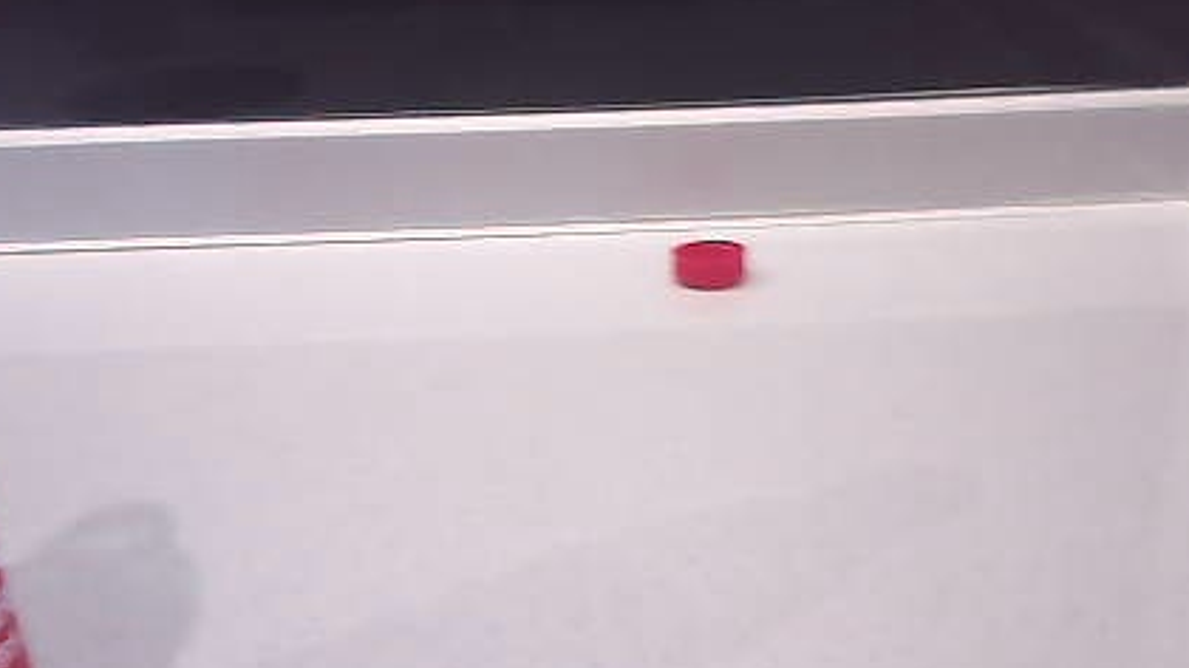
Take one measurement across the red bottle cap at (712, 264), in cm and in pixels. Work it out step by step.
True size ≈ 3.3 cm
Edges: (672, 264), (748, 264)
Size in the image = 748 - 672 = 76 px
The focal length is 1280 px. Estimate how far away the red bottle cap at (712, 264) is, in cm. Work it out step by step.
Distance = focal length * true size / size in the image = 1280 * 3.3 / 76 = 55.6 cm
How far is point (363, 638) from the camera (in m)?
0.32
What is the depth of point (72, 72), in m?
0.61
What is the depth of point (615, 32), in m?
0.61
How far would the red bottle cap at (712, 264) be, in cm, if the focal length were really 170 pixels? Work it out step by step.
Distance = focal length * true size / size in the image = 170 * 3.3 / 76 = 7.4 cm
